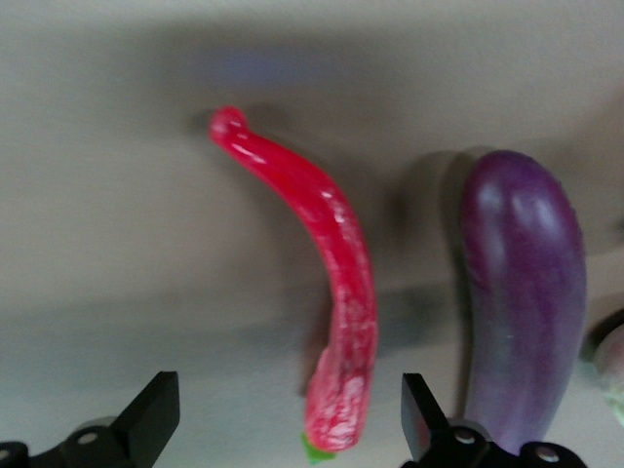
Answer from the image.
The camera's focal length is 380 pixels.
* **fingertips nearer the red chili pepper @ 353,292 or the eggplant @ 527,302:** the red chili pepper
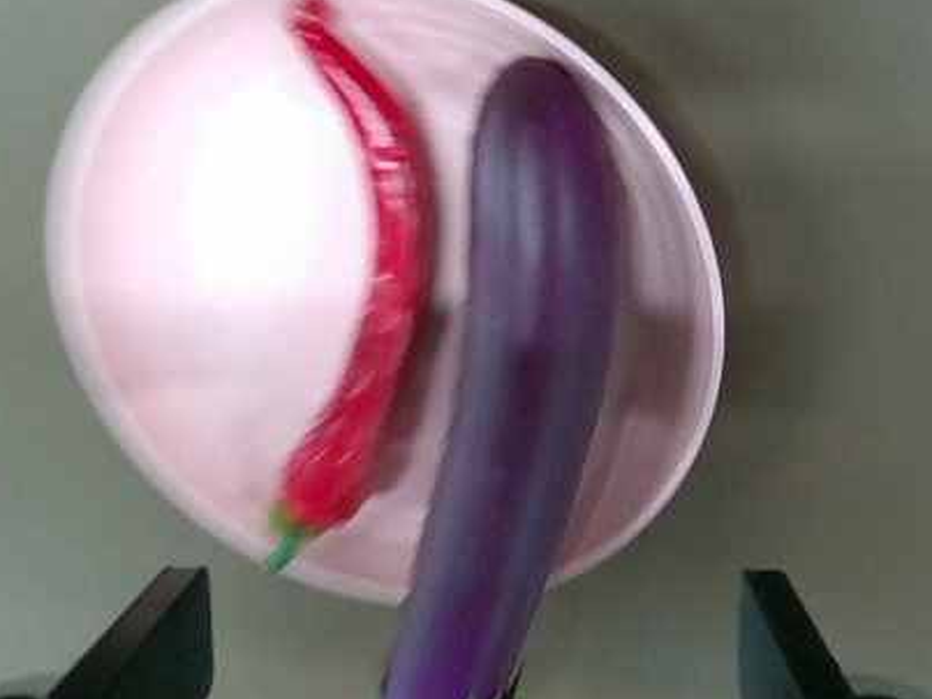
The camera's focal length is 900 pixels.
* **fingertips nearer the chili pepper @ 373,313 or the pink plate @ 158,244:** the chili pepper
